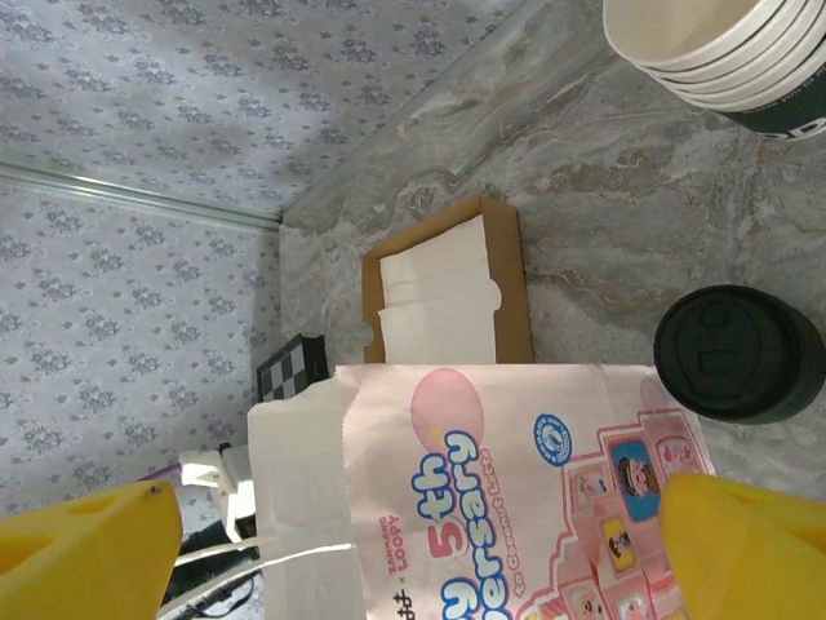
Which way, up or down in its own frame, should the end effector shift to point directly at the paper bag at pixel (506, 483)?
down

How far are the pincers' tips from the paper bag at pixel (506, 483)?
6.3 inches

